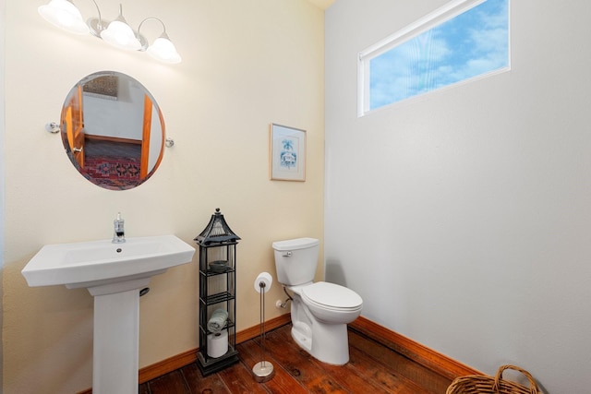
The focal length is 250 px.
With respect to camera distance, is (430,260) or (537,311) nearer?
(537,311)

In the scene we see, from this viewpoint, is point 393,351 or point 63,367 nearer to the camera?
point 63,367

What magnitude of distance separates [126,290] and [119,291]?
0.03 m

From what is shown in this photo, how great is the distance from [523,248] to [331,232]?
1.35m

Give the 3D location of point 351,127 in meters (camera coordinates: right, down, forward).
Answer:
(0.49, -0.60, 2.16)

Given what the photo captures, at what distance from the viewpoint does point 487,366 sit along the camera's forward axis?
1.38m

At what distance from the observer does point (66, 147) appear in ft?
4.17

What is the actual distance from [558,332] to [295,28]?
2.67m

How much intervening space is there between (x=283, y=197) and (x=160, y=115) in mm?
1068

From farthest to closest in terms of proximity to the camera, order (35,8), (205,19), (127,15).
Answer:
(205,19)
(127,15)
(35,8)

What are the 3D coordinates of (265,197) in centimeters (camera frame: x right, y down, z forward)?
(-24, 0, 201)

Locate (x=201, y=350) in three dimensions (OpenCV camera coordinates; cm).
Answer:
(-62, 101, 163)

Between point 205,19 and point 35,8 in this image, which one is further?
point 205,19

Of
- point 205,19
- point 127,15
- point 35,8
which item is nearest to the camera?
point 35,8

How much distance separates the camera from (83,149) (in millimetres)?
1316

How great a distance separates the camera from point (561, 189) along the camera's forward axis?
1.17 m

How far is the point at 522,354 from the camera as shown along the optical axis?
4.19 feet

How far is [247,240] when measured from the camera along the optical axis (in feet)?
6.25

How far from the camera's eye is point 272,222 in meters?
2.05

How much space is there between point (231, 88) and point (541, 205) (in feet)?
6.50

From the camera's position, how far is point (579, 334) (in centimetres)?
113

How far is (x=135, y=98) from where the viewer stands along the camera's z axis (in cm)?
145

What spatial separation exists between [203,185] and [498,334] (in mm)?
1958
